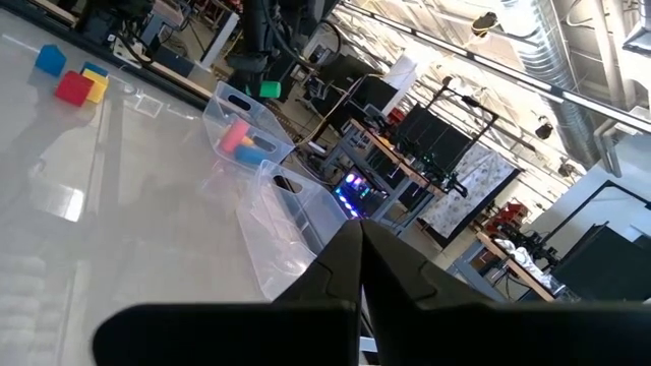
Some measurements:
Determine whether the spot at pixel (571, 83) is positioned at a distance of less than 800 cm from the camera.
yes

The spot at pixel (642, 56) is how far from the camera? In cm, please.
284 cm

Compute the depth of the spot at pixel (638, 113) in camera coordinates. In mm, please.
3536 mm

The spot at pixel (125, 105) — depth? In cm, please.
51 cm

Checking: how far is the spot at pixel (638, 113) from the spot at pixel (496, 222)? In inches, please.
82 in

